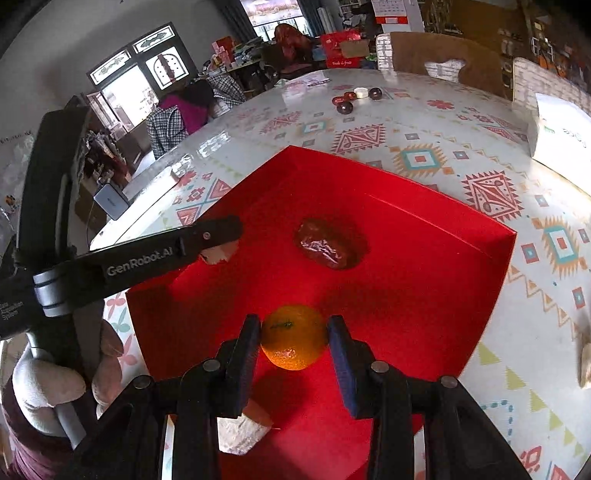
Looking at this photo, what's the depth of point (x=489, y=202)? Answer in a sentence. In this image, the depth of point (x=489, y=202) is roughly 16.4 centimetres.
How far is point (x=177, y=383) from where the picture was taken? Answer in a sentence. The camera's distance to point (x=177, y=383) comes out to 6.6 centimetres.
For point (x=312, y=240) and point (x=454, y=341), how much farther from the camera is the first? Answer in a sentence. Depth-wise, point (x=312, y=240) exceeds point (x=454, y=341) by 5.1 centimetres.
